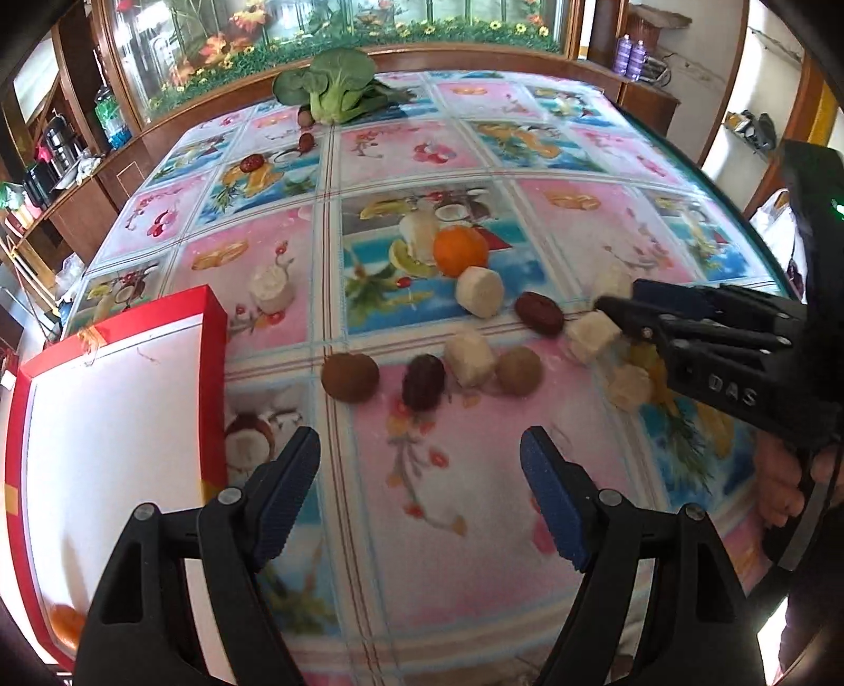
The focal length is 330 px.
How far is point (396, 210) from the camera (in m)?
0.220
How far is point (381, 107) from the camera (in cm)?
34.2
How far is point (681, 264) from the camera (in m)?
0.197
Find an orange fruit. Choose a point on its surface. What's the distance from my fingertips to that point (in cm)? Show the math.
Where the fingertips would meet: at (418, 432), depth ≈ 13.1 cm
Orange fruit: at (461, 248), depth ≈ 16.7 cm
Forward = object depth - fingertip depth = 16.7 - 13.1 = 3.6 cm
Right of the fingertips ≈ 2.3 cm
Down from the fingertips ≈ -8.8 cm
Total distance = √(forward² + right² + down²) = √(3.6² + 2.3² + (-8.8)²) = 9.8 cm
